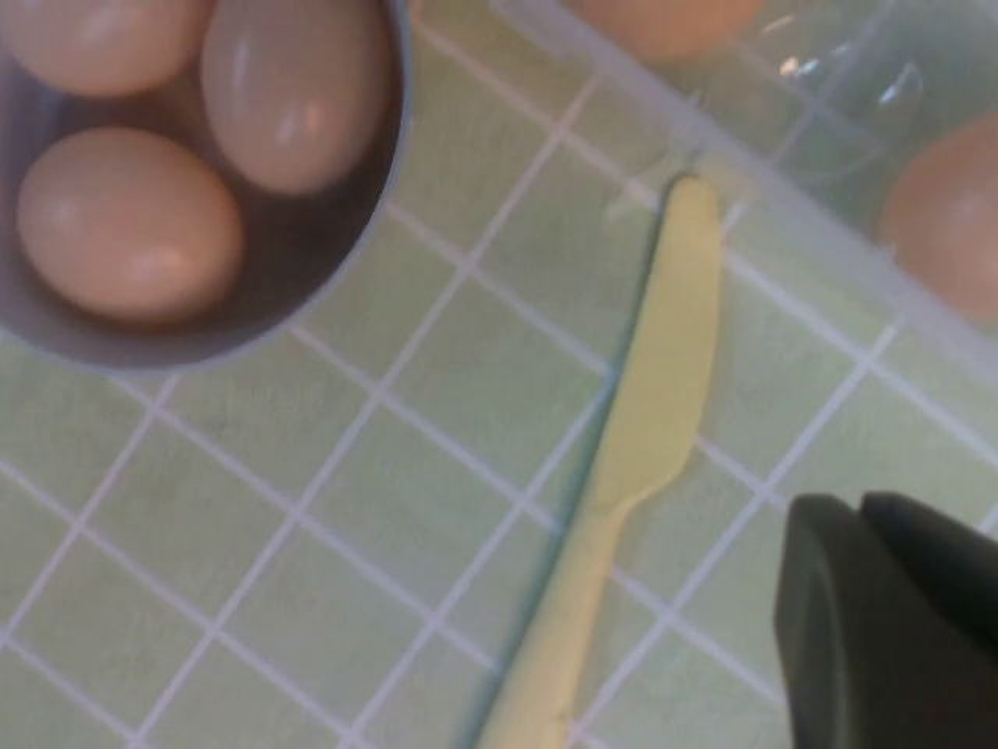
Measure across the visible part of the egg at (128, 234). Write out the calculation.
True size ≈ 4.4 cm
Opposite edges: (101, 316), (160, 138)
Size in the image = sqrt((160 - 101)^2 + (316 - 138)^2) = 188 px
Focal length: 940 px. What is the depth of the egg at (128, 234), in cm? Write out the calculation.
Distance = focal length * true size / size in the image = 940 * 4.4 / 188 = 22.0 cm
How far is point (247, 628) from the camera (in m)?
0.264
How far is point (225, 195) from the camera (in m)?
0.229
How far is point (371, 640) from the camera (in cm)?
26.0
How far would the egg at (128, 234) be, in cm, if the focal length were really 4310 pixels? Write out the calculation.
Distance = focal length * true size / size in the image = 4310 * 4.4 / 188 = 100.9 cm
